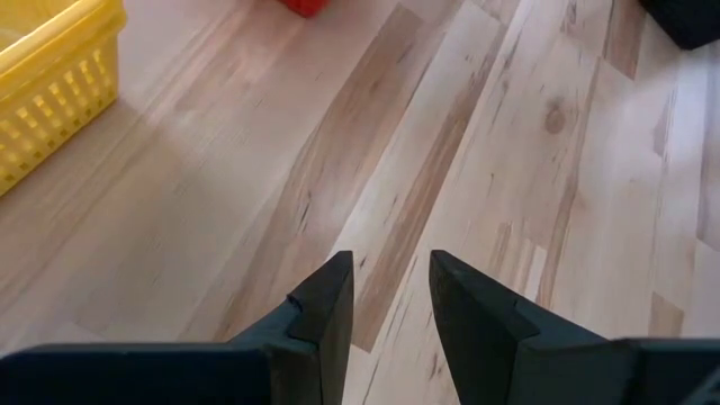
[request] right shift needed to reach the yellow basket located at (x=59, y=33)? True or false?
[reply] False
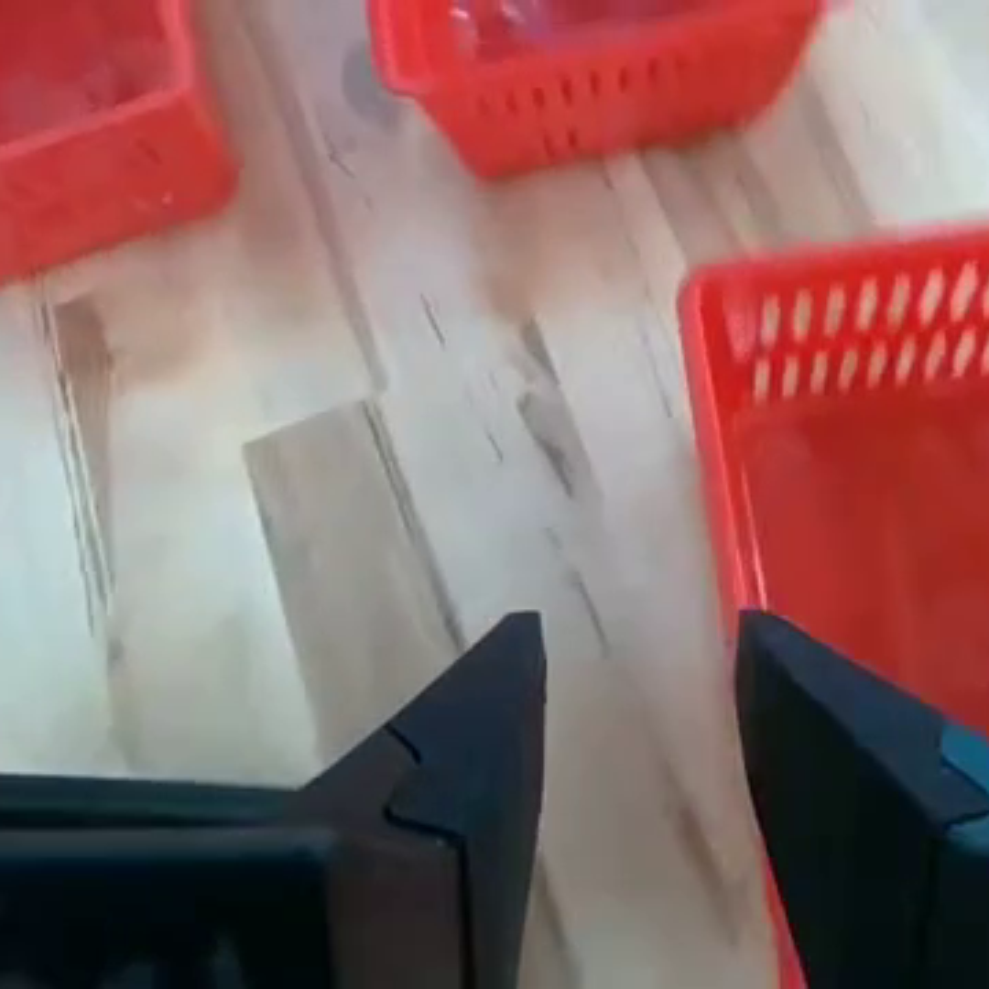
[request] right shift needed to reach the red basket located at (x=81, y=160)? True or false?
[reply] False
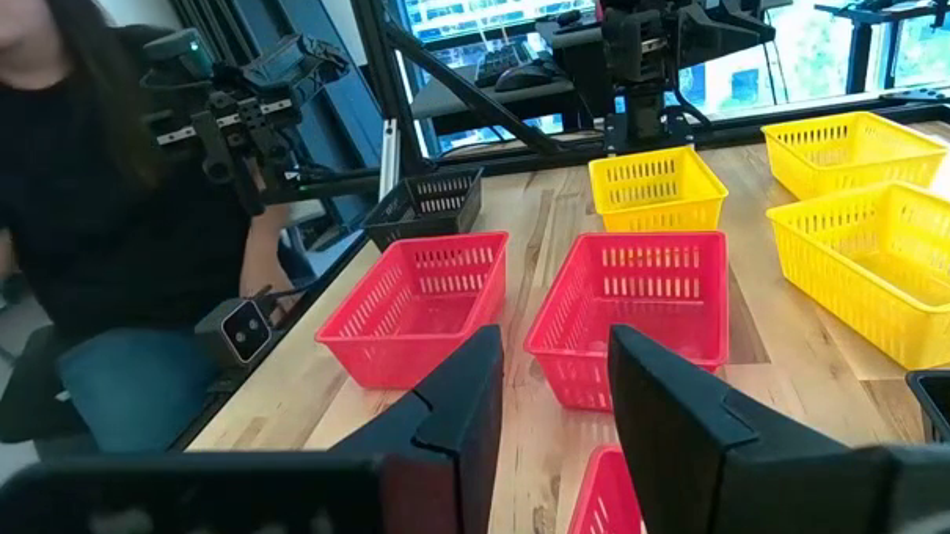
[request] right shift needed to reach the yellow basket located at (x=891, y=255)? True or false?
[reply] True
